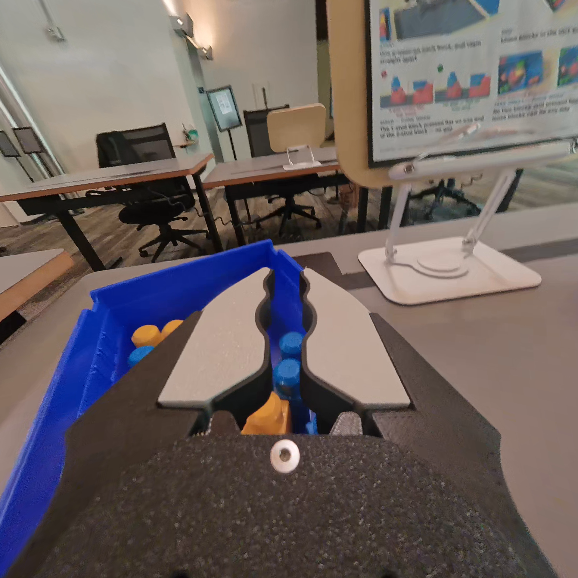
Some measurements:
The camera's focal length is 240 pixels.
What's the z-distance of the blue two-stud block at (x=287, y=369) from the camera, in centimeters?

I'd say 20.5 centimeters.

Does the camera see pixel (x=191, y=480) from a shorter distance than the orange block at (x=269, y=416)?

yes

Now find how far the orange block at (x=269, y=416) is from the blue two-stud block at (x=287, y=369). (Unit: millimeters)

~41 millimeters

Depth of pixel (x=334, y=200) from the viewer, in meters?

Its depth is about 2.934 meters.

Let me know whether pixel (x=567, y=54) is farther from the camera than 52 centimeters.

no

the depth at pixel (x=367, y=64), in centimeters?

Roughly 26.4 centimeters.

